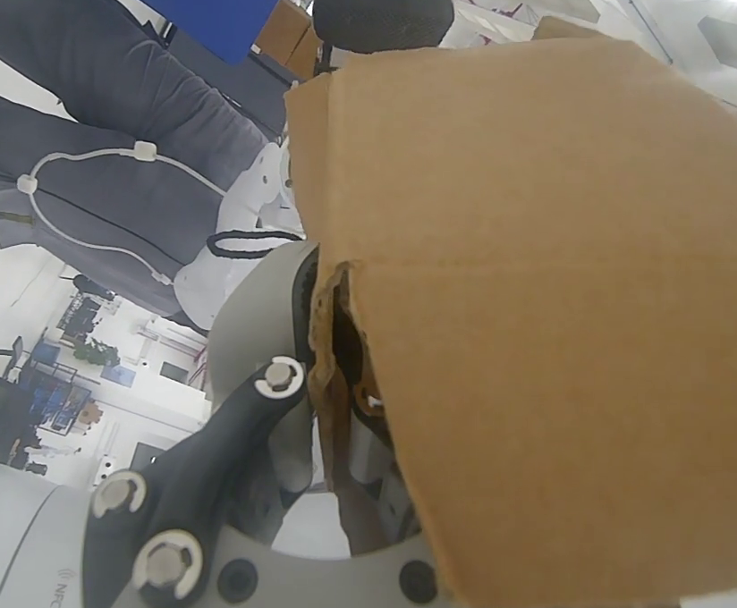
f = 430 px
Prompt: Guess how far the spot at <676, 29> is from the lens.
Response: 5.828 metres

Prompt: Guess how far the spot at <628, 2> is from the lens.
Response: 5.738 metres

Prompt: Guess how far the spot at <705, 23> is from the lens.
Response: 5.282 metres

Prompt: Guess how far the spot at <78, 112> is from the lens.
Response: 0.699 metres

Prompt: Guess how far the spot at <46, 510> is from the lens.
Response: 0.334 metres

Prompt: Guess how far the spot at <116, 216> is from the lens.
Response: 0.706 metres

